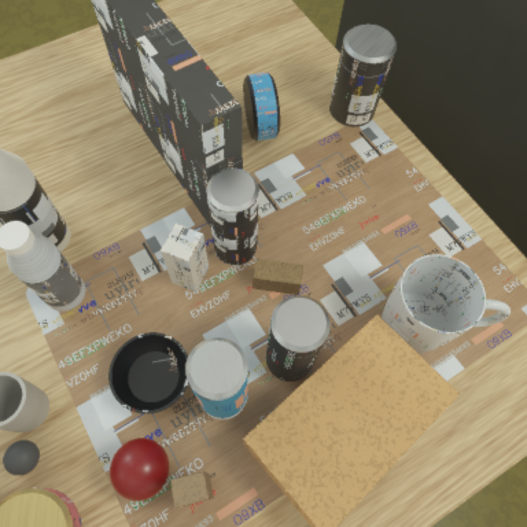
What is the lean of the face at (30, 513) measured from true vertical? ~90°
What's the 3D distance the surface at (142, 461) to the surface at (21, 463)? ~12.4 cm
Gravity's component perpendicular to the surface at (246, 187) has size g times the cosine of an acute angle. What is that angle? ~1°
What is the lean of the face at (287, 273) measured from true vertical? ~89°
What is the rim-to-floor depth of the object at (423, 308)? ~9.1 cm
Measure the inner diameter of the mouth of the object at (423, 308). ~8.1 cm
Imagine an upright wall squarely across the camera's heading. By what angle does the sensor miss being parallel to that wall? ~65°
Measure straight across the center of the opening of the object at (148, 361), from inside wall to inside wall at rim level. ~8.0 cm
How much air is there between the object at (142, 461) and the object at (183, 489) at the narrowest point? ~1.0 cm
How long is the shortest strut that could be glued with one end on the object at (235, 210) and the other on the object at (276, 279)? ~1.3 cm
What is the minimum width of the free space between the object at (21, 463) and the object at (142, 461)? ~7.8 cm
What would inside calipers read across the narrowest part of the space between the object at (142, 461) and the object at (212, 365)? ~5.4 cm
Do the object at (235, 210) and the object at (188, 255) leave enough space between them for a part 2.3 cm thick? No
